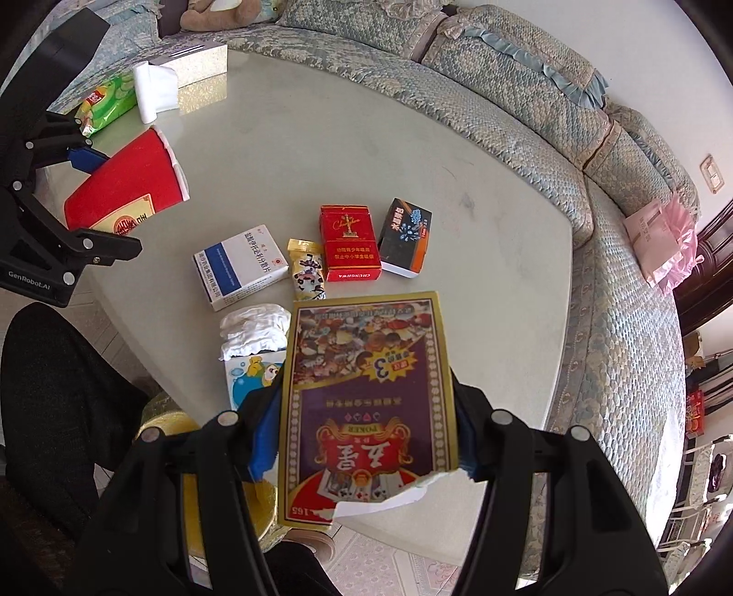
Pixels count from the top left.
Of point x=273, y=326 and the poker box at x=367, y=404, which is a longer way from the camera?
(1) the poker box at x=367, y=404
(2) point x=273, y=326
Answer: (2)
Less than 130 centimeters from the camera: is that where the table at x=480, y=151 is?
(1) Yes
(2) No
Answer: (1)
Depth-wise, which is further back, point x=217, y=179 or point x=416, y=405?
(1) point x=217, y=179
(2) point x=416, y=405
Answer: (1)
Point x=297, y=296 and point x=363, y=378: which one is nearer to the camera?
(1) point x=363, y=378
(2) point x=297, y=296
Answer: (1)
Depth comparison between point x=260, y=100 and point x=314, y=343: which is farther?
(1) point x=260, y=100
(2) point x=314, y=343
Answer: (1)
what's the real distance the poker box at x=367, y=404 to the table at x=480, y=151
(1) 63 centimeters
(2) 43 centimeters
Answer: (1)
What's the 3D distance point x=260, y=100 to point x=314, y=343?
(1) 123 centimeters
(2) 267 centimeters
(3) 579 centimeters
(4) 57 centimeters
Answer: (4)
